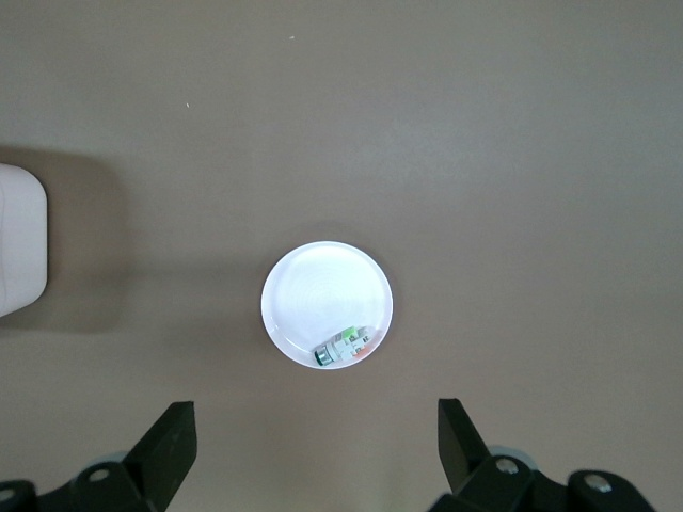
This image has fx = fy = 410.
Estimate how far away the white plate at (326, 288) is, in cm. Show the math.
Real size ~ 18.4 cm
Edges: (261, 305), (392, 305)
Size in pixels = 392 - 261 = 131 px
Depth = focal length * real size / size in pixels = 410 * 18.4 / 131 = 57.6 cm
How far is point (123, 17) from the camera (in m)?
0.545
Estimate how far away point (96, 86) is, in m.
0.557
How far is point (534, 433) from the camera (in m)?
0.623
